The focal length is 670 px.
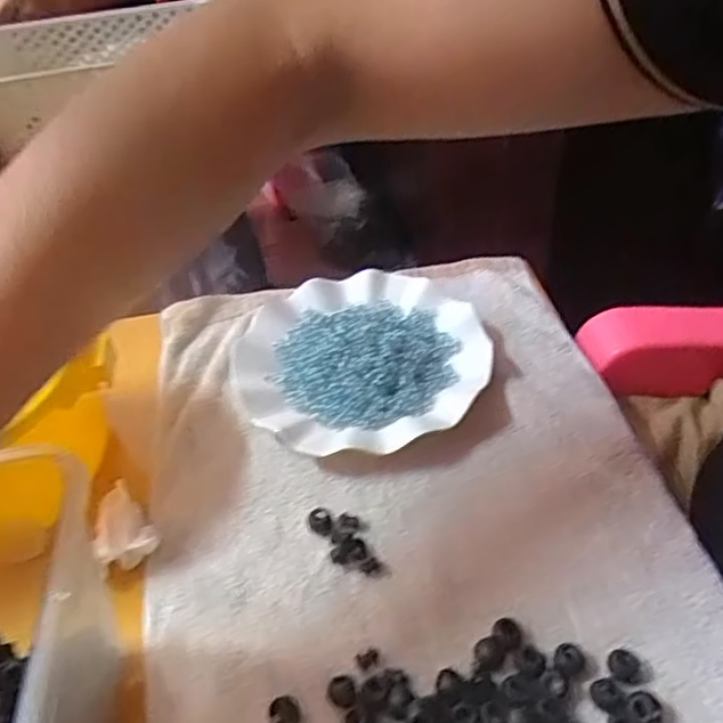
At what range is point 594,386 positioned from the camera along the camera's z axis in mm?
479

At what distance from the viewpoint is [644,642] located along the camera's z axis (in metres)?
0.347

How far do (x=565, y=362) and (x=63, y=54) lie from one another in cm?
78.3

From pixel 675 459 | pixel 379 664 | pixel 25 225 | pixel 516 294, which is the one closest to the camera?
pixel 25 225

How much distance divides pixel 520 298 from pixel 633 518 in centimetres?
21.5

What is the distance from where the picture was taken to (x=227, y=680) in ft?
1.126

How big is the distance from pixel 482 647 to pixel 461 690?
1.02 inches

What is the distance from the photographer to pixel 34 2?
104.9 centimetres

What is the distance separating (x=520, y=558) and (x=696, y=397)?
246 millimetres

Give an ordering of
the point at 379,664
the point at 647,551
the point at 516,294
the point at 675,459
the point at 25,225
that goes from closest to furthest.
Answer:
the point at 25,225 → the point at 379,664 → the point at 647,551 → the point at 675,459 → the point at 516,294

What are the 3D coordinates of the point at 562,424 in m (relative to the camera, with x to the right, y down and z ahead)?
(0.136, 0.043, 0.454)

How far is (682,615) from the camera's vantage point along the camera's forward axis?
1.168 ft

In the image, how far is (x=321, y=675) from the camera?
13.54 inches

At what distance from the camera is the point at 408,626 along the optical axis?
1.180 ft

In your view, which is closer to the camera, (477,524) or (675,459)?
(477,524)

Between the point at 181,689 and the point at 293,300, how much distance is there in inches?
11.85

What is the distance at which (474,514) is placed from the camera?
1.336 ft

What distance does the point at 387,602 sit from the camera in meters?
0.372

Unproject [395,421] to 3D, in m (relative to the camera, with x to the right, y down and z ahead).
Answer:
(0.023, 0.040, 0.452)

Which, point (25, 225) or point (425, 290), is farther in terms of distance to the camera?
point (425, 290)

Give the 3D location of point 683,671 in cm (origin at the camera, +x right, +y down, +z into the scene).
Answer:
(16.1, 15.5, 33.7)

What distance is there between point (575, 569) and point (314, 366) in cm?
21.7
